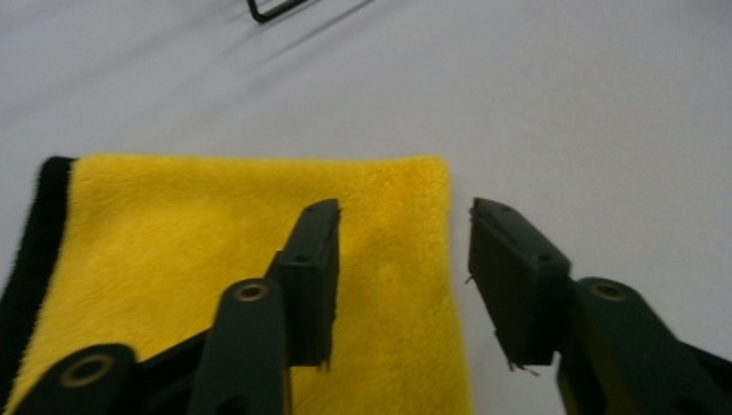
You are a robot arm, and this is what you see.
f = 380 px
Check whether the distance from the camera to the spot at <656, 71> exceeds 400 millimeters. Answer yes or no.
No
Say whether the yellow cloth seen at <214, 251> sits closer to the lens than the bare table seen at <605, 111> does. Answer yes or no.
Yes
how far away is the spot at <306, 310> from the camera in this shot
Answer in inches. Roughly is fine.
3 inches
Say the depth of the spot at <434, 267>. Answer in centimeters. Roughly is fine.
12 centimeters
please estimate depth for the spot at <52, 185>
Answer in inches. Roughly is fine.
6 inches
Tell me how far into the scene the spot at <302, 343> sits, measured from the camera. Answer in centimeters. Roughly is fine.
7 centimeters
